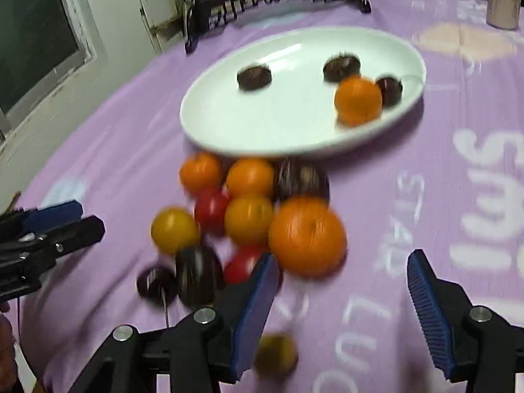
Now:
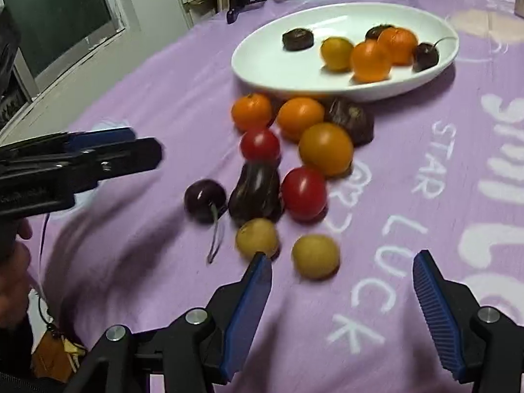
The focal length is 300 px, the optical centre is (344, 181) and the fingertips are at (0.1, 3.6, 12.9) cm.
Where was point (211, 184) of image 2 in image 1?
[159, 269]
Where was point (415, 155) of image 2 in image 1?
[378, 220]
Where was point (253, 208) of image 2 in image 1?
[202, 293]
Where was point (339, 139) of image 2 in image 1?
[287, 217]
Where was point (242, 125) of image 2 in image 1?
[191, 190]
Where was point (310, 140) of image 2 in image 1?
[257, 217]
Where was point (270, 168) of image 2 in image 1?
[210, 255]
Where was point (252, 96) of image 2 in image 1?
[199, 157]
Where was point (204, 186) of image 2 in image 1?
[151, 271]
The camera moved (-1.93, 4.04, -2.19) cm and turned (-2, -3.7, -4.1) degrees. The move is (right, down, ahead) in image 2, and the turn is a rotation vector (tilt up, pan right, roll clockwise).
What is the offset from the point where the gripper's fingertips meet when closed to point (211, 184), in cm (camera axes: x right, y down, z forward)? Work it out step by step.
In image 1: (159, 269)
Lens distortion: too large to triangulate
Estimated depth: about 19.0 cm
Right of the camera: about -9.1 cm
Down from the camera: about 0.2 cm
Offset = (right, down, depth) - fingertips = (-9.1, 0.2, 19.0) - (0.1, 3.6, 12.9) = (-9.2, -3.4, 6.1) cm
Between the fingers? no
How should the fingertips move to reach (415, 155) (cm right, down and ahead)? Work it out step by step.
In image 1: (378, 220)
Lens distortion: small
With the camera's turn undone = (378, 220) rotated by (2, 3.7, 4.1) degrees = (395, 213)
Disparity in y = 213 - 155 = 58 px
Pixels from centre = 213 - 181 = 32 px
Depth = (focal length * move down - pixels from centre * move ahead) / disparity = (300 * 4.04 - 32 * (-2.19)) / 58 = (1212 - (-70.08)) / 58 = 1282.08 / 58 = 22.1 cm
Right of the camera = (x - centre x) * depth / focal length = (415 - 344) * 22.1 / 300 = 5.2 cm
Down from the camera = (y - centre y) * depth / focal length = (155 - 181) * 22.1 / 300 = -1.9 cm
Offset = (right, down, depth) - fingertips = (5.2, -1.9, 22.1) - (0.1, 3.6, 12.9) = (5.1, -5.5, 9.2) cm
Between the fingers? no
